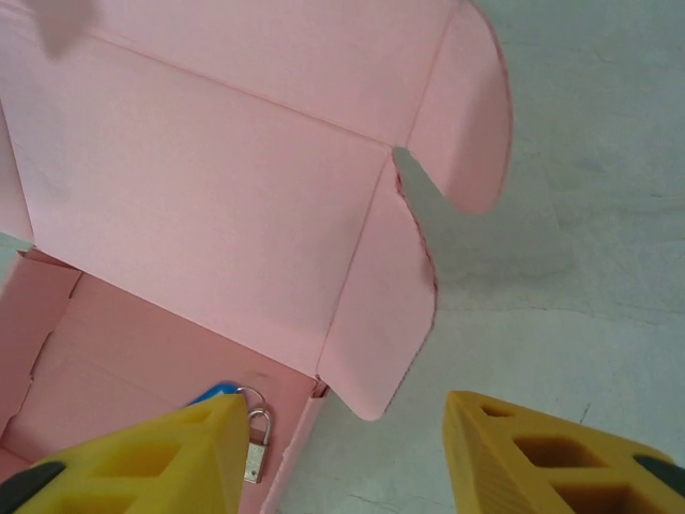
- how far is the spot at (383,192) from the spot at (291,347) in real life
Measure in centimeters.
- About 8.1 cm
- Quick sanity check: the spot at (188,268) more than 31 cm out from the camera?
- No
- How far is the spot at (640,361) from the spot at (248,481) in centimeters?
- About 19.6 cm
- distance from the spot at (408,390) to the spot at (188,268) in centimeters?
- About 11.9 cm
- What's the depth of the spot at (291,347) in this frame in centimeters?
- About 16.6 cm
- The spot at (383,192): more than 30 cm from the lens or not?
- No
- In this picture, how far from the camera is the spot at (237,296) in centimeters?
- About 16.1 cm
